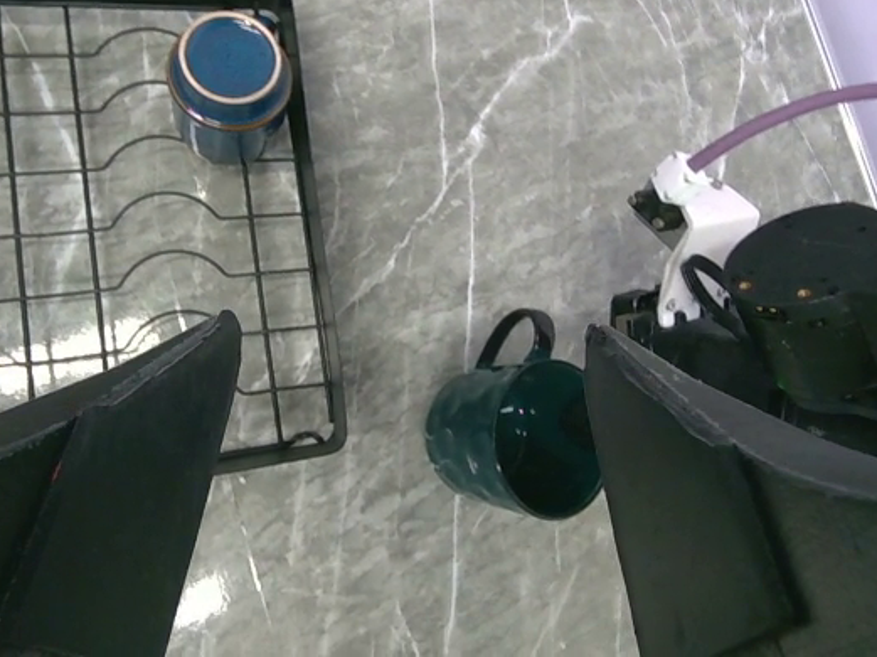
side offset from the fingertips to the small navy mug at column 228, row 68 ... 10 centimetres to the left
the dish rack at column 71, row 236 distance from fingertips ... 33 centimetres
end effector lateral offset to the dark teal mug at column 485, row 445 ... 3 centimetres to the right
camera range to the small navy mug at column 228, row 68 ... 33 centimetres
the dark teal mug at column 485, row 445 distance along gripper axis ... 7 centimetres
